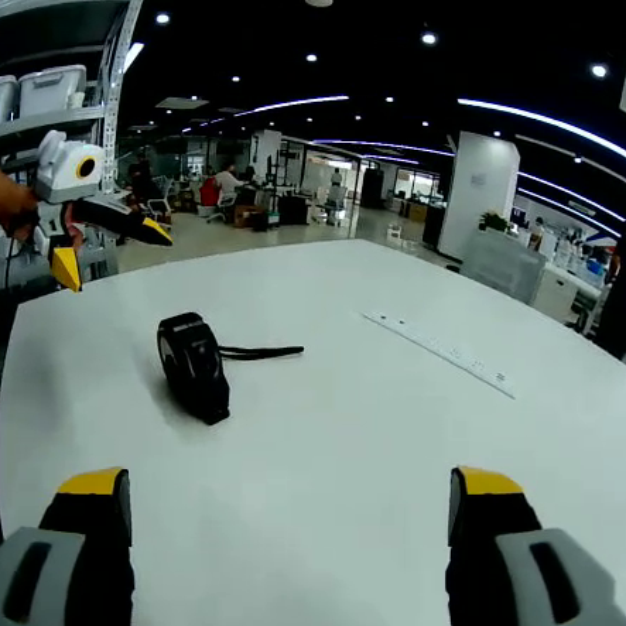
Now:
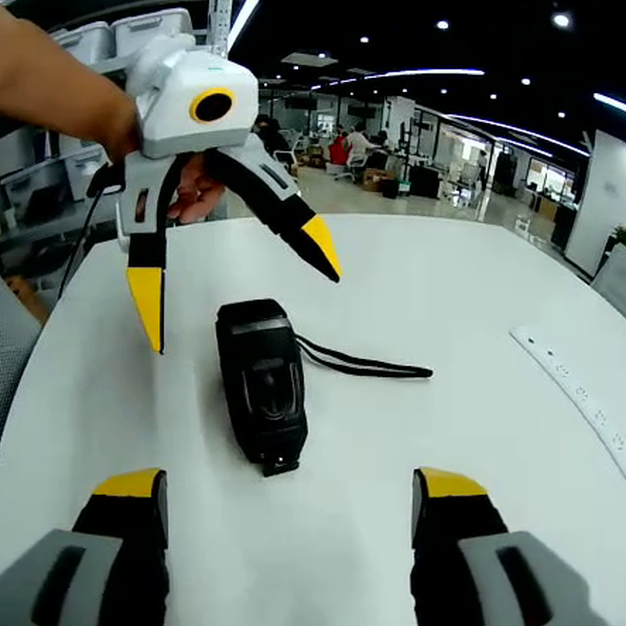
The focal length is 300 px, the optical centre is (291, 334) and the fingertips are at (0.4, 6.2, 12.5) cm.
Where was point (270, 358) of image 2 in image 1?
[200, 340]
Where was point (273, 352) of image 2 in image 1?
[201, 337]
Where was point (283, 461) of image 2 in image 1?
[219, 410]
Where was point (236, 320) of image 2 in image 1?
[174, 324]
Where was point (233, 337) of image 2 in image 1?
[175, 333]
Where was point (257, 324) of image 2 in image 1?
[188, 324]
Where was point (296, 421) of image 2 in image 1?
[221, 379]
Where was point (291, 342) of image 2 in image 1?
[210, 333]
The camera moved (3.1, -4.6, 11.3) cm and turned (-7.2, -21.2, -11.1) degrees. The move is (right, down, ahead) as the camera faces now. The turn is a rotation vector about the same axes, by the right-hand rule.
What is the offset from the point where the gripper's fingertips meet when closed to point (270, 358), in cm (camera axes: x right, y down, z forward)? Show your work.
Match in image 1: (200, 340)
Lens distortion: small
Without the rotation = (200, 340) rotated by (7.2, 21.2, 11.1) degrees = (317, 296)
Disparity in y = 296 - 358 = -62 px
Pixels from centre = 296 - 334 = -38 px
Depth = (focal length * move down - pixels from centre * move ahead) / disparity = (300 * (-4.6) - (-38) * 11.3) / (-62) = (-1380 - (-429.4)) / (-62) = -950.6 / (-62) = 15.3 cm
Right of the camera = (x - centre x) * depth / focal length = (270 - 291) * 15.3 / 300 = -1.1 cm
Down from the camera = (y - centre y) * depth / focal length = (358 - 334) * 15.3 / 300 = 1.2 cm
Offset = (right, down, depth) - fingertips = (-1.1, 1.2, 15.3) - (0.4, 6.2, 12.5) = (-1.5, -5.0, 2.8) cm
Between the fingers? no
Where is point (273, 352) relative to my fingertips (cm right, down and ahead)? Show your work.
Match in image 1: (201, 337)
Lens distortion: small
Without the rotation = (201, 337) rotated by (7.2, 21.2, 11.1) degrees = (319, 293)
Disparity in y = 293 - 352 = -59 px
Pixels from centre = 293 - 334 = -41 px
Depth = (focal length * move down - pixels from centre * move ahead) / disparity = (300 * (-4.6) - (-41) * 11.3) / (-59) = (-1380 - (-463.3)) / (-59) = -916.7 / (-59) = 15.5 cm
Right of the camera = (x - centre x) * depth / focal length = (273 - 291) * 15.5 / 300 = -0.9 cm
Down from the camera = (y - centre y) * depth / focal length = (352 - 334) * 15.5 / 300 = 0.9 cm
Offset = (right, down, depth) - fingertips = (-0.9, 0.9, 15.5) - (0.4, 6.2, 12.5) = (-1.3, -5.3, 3.0) cm
Between the fingers? no
